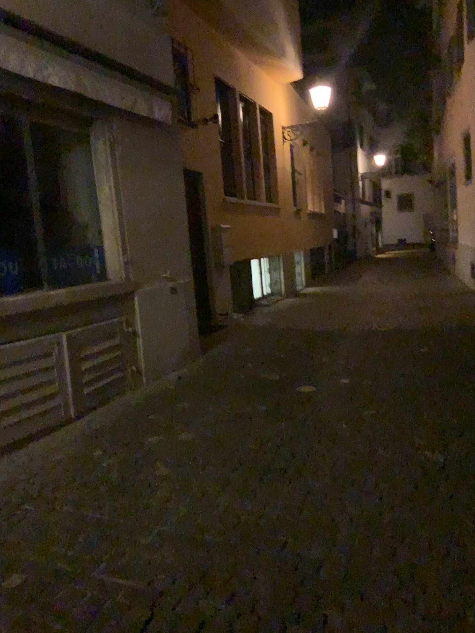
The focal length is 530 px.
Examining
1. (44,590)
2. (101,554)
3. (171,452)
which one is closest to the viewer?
(44,590)

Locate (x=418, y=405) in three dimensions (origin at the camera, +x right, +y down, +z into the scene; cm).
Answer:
(148, 78, 429)

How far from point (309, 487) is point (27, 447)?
2.09 meters

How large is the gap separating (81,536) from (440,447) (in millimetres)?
2332

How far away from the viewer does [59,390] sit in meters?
4.33

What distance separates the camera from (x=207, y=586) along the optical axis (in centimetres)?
231

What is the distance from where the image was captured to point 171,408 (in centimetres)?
465

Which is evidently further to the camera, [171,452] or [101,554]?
[171,452]

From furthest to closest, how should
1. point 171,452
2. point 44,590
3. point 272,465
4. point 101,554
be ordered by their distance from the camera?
1. point 171,452
2. point 272,465
3. point 101,554
4. point 44,590

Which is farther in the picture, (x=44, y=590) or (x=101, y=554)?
(x=101, y=554)

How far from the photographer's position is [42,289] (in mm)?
4418

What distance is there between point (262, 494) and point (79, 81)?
11.6 ft

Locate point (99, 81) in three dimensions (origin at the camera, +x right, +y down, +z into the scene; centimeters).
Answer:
(-120, -198, 458)

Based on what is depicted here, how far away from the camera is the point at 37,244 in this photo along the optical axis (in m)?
4.45

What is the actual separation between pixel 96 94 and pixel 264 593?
409 centimetres

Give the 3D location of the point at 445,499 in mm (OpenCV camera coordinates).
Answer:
(1166, 1061, 2941)

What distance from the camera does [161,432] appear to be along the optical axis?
409 centimetres

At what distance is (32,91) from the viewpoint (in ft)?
13.6

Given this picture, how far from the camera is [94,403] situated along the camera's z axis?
477 cm

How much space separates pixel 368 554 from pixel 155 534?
1.06 m

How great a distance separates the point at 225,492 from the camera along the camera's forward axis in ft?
10.3

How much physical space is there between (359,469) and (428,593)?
1150 mm

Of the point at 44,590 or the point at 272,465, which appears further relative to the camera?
the point at 272,465
